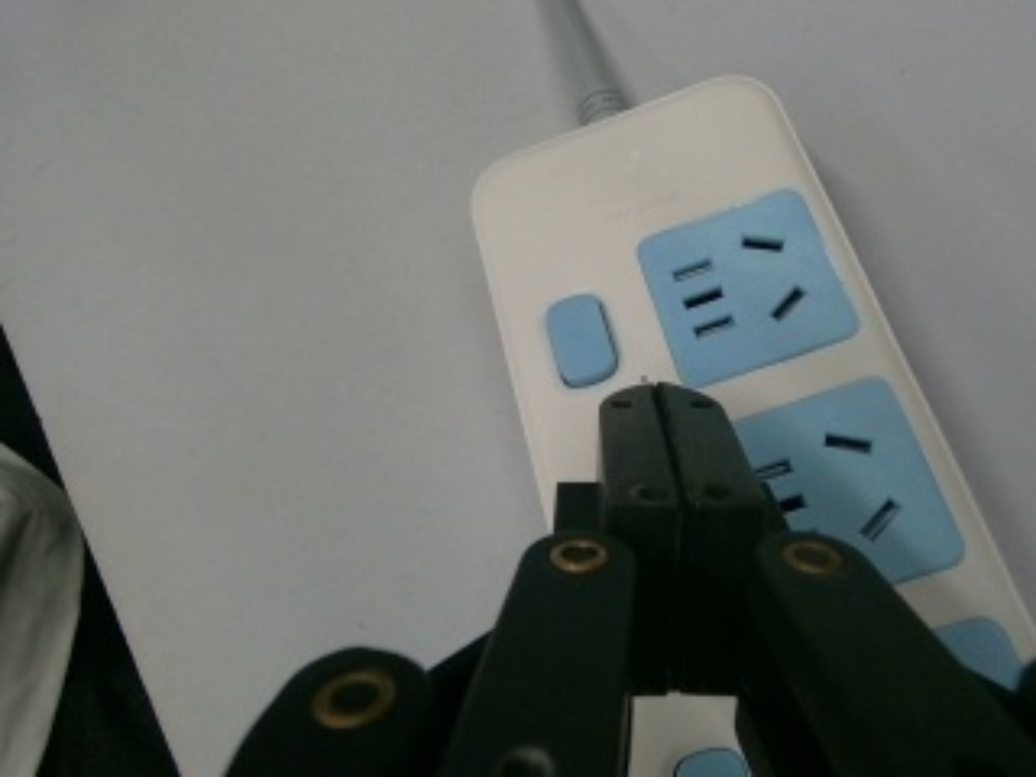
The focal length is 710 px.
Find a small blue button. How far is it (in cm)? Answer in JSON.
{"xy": [574, 318], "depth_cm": 13.8}
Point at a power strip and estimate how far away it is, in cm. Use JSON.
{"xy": [675, 276], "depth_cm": 13.8}
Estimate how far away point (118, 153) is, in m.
0.227
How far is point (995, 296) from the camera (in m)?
0.151
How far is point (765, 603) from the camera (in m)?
0.065
